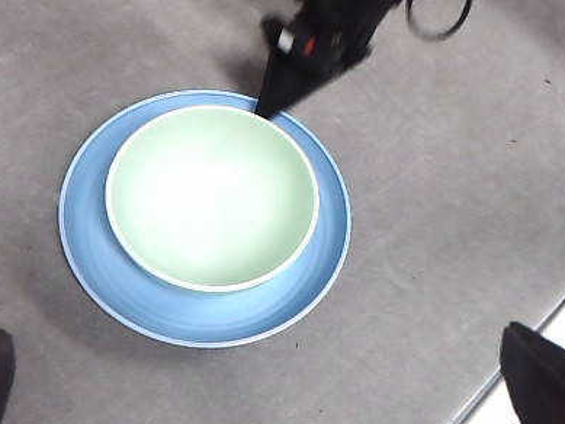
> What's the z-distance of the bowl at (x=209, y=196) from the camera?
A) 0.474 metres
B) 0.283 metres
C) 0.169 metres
A
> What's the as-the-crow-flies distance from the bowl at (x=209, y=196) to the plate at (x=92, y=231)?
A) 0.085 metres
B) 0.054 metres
A
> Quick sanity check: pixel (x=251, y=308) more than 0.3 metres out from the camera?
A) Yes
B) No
A
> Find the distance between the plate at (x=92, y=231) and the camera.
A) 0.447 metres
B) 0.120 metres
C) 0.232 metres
A
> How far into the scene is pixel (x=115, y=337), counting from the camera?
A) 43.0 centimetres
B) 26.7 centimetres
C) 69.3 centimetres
A
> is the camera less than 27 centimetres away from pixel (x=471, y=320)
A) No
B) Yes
A
